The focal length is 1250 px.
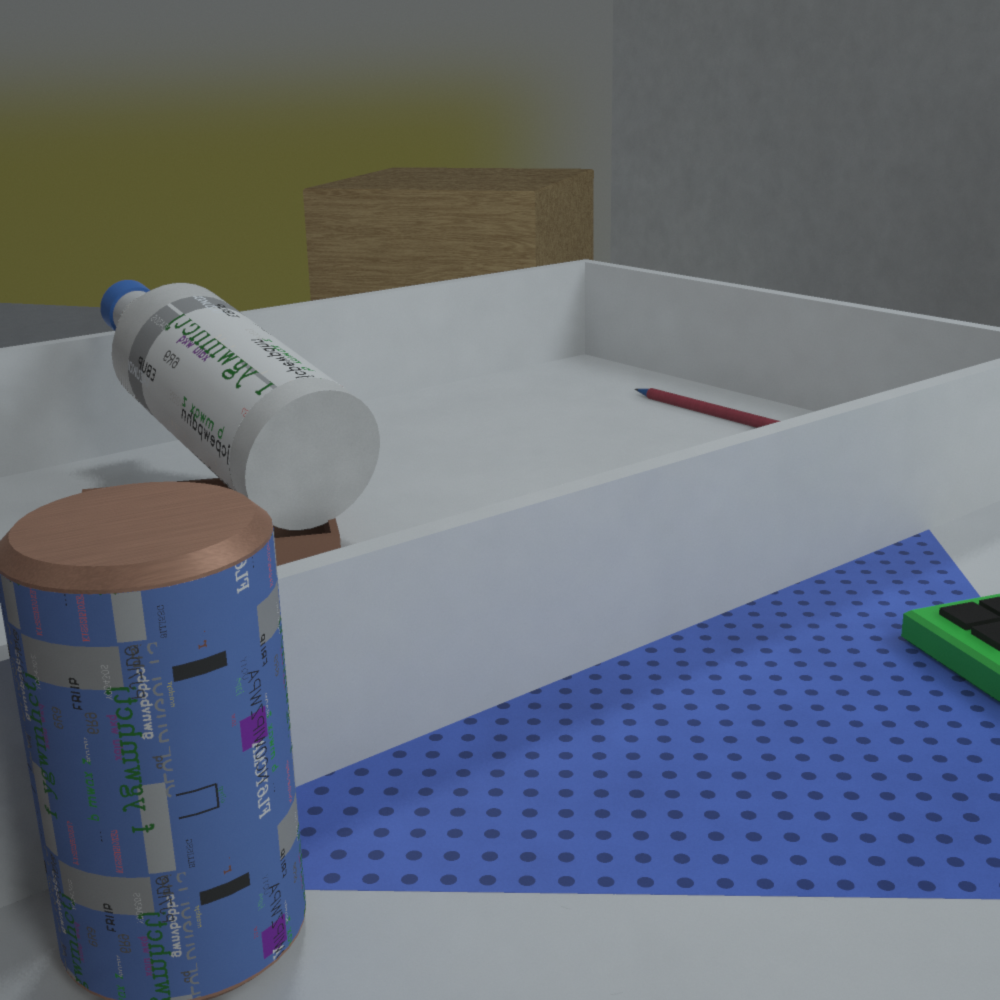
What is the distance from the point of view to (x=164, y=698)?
286 mm

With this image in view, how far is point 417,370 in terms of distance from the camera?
2.899 ft

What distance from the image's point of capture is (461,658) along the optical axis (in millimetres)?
445

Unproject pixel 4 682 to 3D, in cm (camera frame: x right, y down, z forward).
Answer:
(-13.5, 5.0, 34.1)

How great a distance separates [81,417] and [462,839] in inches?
17.86

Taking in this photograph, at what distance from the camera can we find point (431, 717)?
1.455 feet

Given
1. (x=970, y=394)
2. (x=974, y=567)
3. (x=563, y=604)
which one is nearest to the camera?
(x=563, y=604)

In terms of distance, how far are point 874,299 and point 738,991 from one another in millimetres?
4388

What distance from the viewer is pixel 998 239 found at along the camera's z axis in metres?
3.92

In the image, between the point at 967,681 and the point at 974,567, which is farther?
the point at 974,567

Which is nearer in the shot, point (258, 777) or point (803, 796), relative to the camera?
point (258, 777)

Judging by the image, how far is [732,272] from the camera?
5105 mm

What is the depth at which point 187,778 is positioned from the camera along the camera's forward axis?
0.29 meters

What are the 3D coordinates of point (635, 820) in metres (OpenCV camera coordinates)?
(0.043, 0.101, 0.392)

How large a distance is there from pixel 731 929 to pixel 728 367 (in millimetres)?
571

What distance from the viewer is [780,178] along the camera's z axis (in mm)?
4753

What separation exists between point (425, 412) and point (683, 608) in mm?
354
